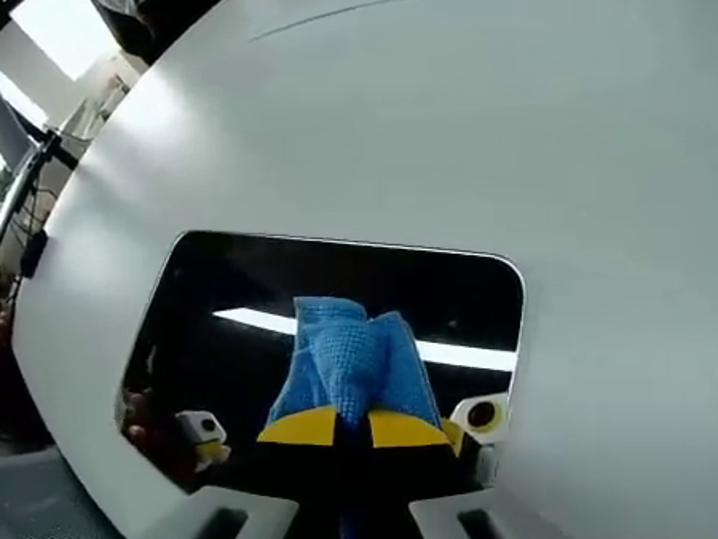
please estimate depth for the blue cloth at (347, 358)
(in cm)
about 10.6cm

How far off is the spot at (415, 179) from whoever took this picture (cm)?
about 17.5cm

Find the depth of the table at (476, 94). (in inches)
about 7.4in

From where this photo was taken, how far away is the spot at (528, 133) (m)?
about 0.163m

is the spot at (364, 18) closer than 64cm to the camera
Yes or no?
yes

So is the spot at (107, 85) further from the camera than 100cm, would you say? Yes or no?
yes

